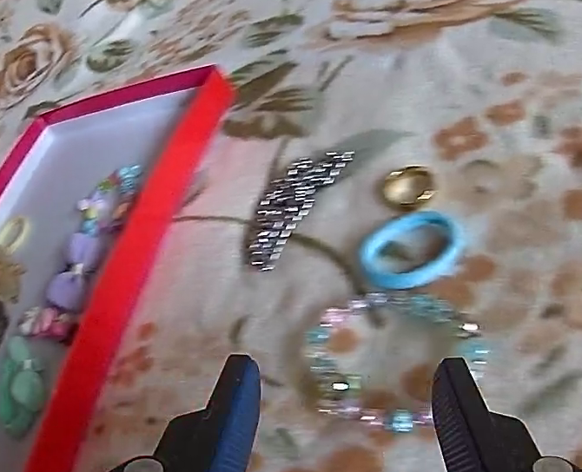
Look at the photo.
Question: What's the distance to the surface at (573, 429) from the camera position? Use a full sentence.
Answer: Along the camera's viewing axis, the surface at (573, 429) is 13.1 cm out.

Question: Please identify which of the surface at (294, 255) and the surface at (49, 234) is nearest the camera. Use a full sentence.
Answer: In this photo, of the surface at (294, 255) and the surface at (49, 234), the one closer to the camera is the surface at (294, 255).

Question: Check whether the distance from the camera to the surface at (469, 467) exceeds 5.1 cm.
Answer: yes

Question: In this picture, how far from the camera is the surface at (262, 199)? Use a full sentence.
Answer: Relative to the camera, the surface at (262, 199) sits at a depth of 28.2 cm.

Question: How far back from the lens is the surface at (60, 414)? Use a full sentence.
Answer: Relative to the camera, the surface at (60, 414) sits at a depth of 22.1 cm.

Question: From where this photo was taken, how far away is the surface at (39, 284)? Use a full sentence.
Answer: The depth of the surface at (39, 284) is 32.8 cm.

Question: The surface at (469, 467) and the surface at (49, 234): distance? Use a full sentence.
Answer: The surface at (469, 467) and the surface at (49, 234) are 34.8 cm apart.

